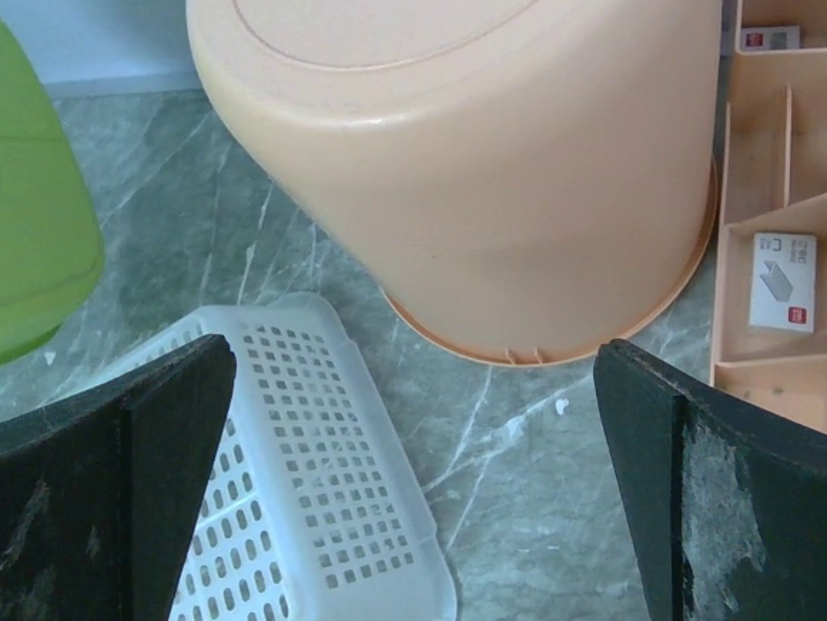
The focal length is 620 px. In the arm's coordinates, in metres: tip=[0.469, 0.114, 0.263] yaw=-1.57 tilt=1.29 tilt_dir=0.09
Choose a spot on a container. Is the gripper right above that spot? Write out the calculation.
Container: at (476, 127)
Going straight down, the gripper lands at: (559, 467)
Gap right in the image: about 0.014 m, ignoring height (the point only appears left of the landing spot because of the viewpoint)
Gap up in the image: about 0.074 m
Image right, in the arm's axes = (cos(yaw), sin(yaw)) = (cos(-1.57), sin(-1.57)) = (0.001, -1.000)
Image up, in the arm's axes = (-sin(yaw), cos(yaw)) = (1.000, 0.001)
Move = gap right * image right + gap up * image up = 0.014 * (0.001, -1.000) + 0.074 * (1.000, 0.001) = (0.074, -0.014) m
Target = tip + move = (0.469, 0.114) + (0.074, -0.014) = (0.543, 0.100) m
Distance to move = sqrt(0.074^2 + (-0.014)^2) = 0.075 m
Lined up (within 0.02 m)? 0.075 >= 0.02, so no
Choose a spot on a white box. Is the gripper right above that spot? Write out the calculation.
White box: at (783, 250)
Going straight down, the gripper lands at: (559, 467)
Gap right in the image: about 0.134 m
Gap up in the image: about 0.103 m
Image right, in the arm's axes = (cos(yaw), sin(yaw)) = (cos(-1.57), sin(-1.57)) = (0.001, -1.000)
Image up, in the arm's axes = (-sin(yaw), cos(yaw)) = (1.000, 0.001)
Move = gap right * image right + gap up * image up = 0.134 * (0.001, -1.000) + 0.103 * (1.000, 0.001) = (0.103, -0.134) m
Target = tip + move = (0.469, 0.114) + (0.103, -0.134) = (0.572, -0.020) m
Distance to move = sqrt(0.103^2 + (-0.134)^2) = 0.169 m
Lined up (within 0.02 m)? 0.169 >= 0.02, so no
